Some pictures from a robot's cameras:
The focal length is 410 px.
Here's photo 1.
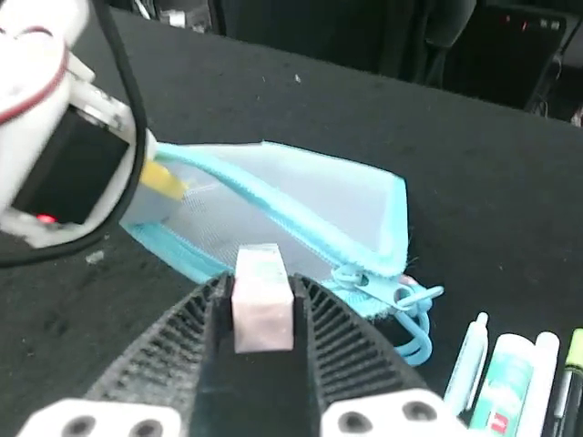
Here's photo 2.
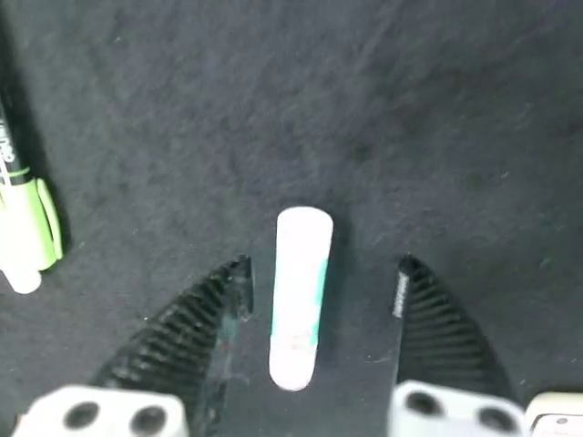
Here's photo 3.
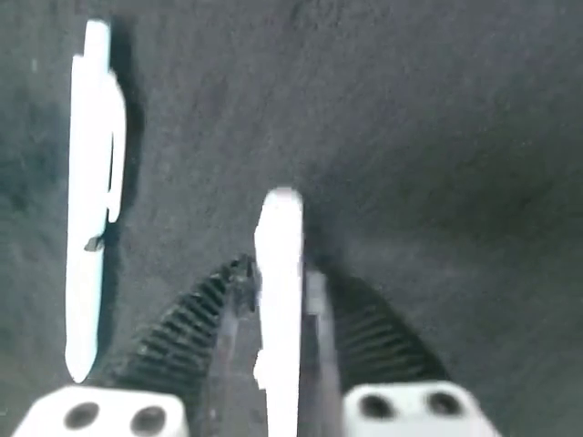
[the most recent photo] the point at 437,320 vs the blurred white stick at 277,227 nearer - the blurred white stick at 277,227
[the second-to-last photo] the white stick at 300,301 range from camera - 0.160 metres
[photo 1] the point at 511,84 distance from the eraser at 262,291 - 1.704 metres
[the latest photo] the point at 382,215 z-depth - 0.136 metres
